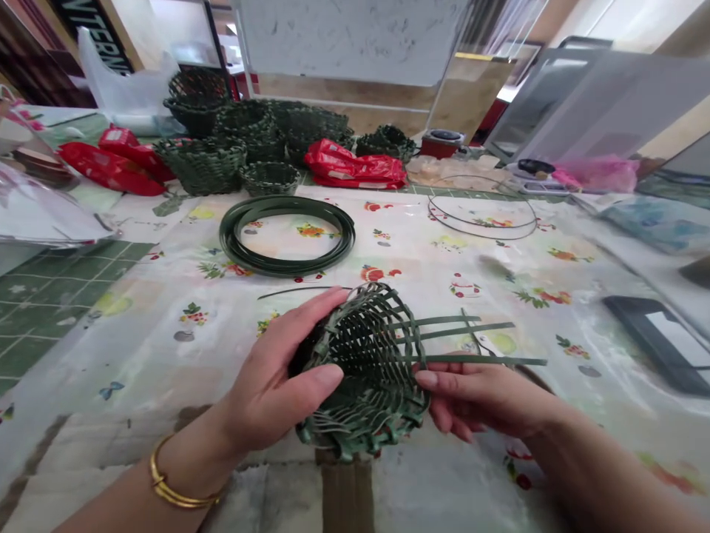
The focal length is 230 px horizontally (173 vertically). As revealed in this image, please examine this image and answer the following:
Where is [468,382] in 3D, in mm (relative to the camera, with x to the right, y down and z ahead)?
(89, 122, 189)

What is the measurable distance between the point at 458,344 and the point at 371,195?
46.1cm

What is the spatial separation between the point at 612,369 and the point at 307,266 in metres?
0.449

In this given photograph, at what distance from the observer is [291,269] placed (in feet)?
1.176

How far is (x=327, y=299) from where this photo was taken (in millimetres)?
175

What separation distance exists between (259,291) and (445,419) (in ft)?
0.905

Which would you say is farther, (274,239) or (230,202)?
(230,202)

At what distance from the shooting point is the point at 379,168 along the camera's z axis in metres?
0.586

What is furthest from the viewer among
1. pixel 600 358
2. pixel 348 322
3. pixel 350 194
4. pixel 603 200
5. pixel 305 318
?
pixel 603 200

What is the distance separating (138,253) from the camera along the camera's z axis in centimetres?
34.5

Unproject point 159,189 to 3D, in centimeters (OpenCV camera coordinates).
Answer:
(-42.0, -21.7, 46.8)

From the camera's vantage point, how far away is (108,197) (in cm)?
43.5

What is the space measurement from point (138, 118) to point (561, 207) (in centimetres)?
123.4

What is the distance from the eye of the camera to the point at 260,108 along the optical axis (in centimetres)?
57.0

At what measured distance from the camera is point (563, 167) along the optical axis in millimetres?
776

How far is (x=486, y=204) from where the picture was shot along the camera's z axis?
0.612m

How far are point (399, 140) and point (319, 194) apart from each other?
1.105ft

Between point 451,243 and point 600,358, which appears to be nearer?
point 600,358

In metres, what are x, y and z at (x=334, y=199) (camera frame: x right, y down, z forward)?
(-0.049, -0.207, 0.539)

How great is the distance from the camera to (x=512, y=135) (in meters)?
1.807

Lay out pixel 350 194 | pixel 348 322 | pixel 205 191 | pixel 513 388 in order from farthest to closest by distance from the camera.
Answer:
pixel 350 194, pixel 205 191, pixel 348 322, pixel 513 388

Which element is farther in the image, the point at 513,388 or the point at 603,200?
the point at 603,200

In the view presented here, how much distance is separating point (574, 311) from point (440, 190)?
46.2 centimetres
